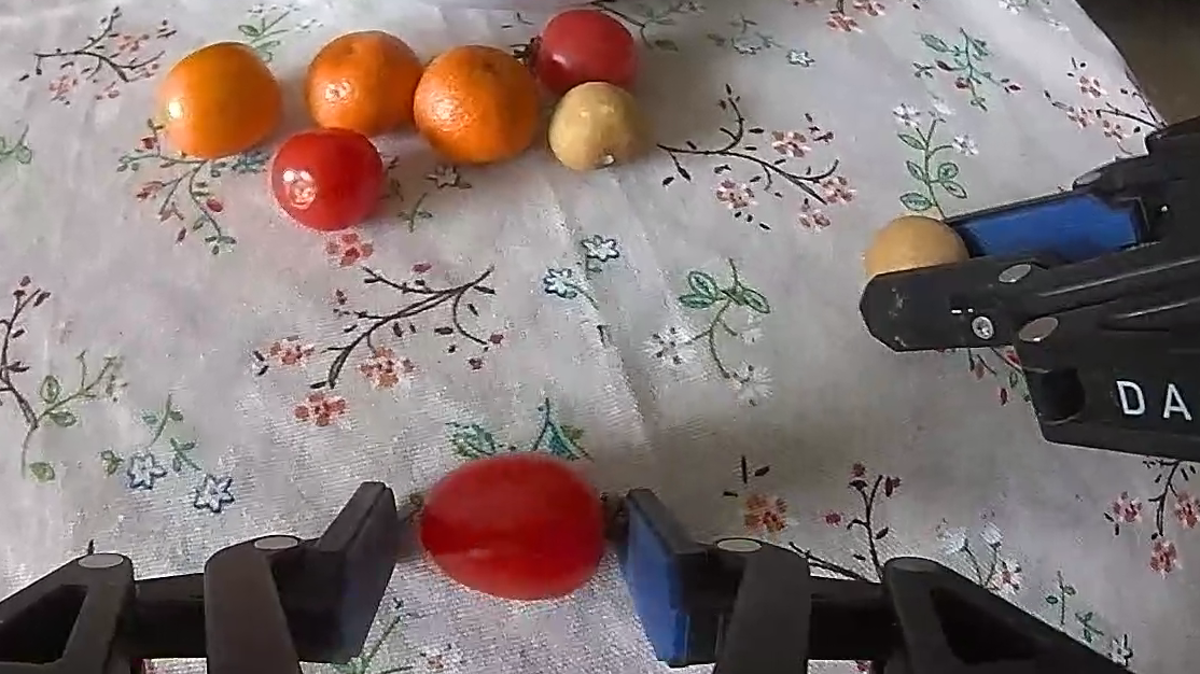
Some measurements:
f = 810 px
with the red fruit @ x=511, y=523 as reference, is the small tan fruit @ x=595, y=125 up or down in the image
up

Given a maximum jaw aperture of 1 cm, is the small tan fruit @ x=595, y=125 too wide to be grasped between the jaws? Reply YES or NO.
YES

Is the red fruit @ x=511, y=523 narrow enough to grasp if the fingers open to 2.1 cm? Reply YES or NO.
NO

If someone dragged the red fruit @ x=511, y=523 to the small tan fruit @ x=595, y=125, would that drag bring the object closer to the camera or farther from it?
farther

